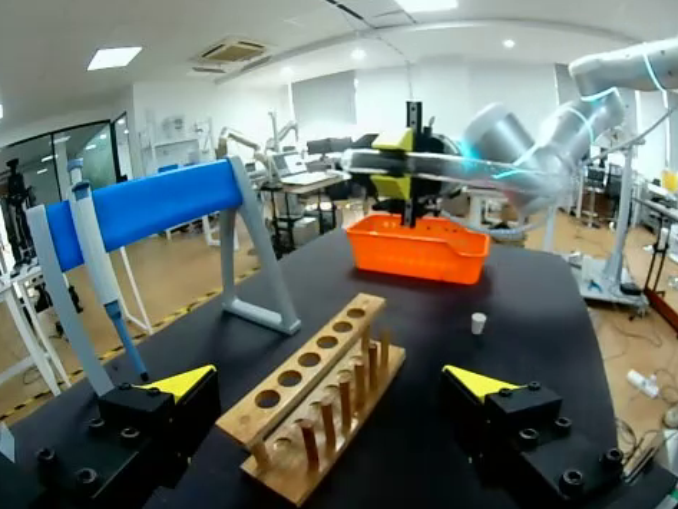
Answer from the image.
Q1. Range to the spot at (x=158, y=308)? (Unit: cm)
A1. 207.8 centimeters.

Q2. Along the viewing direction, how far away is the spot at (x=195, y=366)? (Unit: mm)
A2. 382 millimeters.

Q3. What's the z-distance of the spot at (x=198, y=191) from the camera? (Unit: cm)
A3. 34.8 centimeters.

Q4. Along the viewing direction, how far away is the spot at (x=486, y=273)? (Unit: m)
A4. 0.595 meters.

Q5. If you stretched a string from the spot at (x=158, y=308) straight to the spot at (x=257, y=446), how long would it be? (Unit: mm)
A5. 2324 millimeters.

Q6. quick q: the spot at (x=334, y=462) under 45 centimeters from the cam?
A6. Yes.

